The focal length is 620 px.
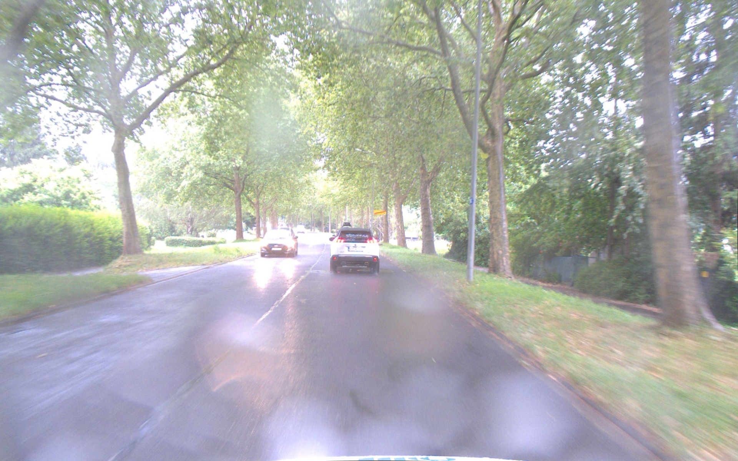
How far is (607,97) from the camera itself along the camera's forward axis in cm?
1605

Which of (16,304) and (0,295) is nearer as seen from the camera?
(16,304)

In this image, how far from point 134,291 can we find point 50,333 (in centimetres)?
603

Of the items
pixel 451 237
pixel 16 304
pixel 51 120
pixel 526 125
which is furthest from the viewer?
pixel 451 237

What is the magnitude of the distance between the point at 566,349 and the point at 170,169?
50.4 m

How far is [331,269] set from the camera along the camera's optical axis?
834 inches

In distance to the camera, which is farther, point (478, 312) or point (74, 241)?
point (74, 241)

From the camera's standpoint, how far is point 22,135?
2918 cm

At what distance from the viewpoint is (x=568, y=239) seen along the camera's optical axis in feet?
96.1

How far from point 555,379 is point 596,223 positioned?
21934 mm

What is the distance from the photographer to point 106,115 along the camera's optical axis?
2662 cm

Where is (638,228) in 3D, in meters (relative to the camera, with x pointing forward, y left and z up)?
(25.37, -10.76, -0.04)

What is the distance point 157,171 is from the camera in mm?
49793

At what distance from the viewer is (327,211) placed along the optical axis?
69.1ft

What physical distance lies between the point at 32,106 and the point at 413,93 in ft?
56.4

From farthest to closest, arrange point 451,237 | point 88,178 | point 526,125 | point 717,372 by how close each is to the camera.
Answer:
point 451,237, point 88,178, point 526,125, point 717,372

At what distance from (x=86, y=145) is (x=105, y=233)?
6636 millimetres

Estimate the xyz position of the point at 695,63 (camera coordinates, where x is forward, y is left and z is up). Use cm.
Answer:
(1130, -584, 284)

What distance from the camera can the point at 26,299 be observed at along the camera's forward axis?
11.0m

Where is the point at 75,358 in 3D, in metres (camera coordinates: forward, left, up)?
(7.14, 3.45, -1.45)

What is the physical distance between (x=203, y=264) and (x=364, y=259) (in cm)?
702

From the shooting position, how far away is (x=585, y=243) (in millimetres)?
28387

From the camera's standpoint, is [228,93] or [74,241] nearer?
[228,93]
